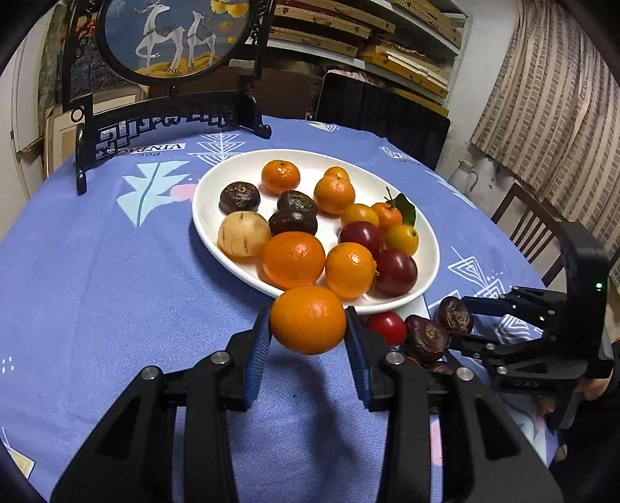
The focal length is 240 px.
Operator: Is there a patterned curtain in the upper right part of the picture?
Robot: Yes, a patterned curtain hangs in the upper right part of the picture.
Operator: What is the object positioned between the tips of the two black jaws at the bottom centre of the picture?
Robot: An orange citrus fruit
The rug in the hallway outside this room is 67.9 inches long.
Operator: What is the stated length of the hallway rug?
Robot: 67.9 inches
Operator: need distance the orange mandarin at (308, 319) to the white plate at (310, 163)
Give it in inches. Use a full sentence.
Robot: Measured in 3D, the distance from the orange mandarin at (308, 319) to the white plate at (310, 163) is 10.7 inches.
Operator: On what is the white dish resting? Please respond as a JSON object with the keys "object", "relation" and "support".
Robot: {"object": "white dish", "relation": "on", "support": "blue patterned tablecloth"}
Operator: The orange mandarin at (308, 319) is how far from the camera? Give it in inches. Use a full sentence.
Robot: The camera's distance to the orange mandarin at (308, 319) comes out to 4.0 inches.
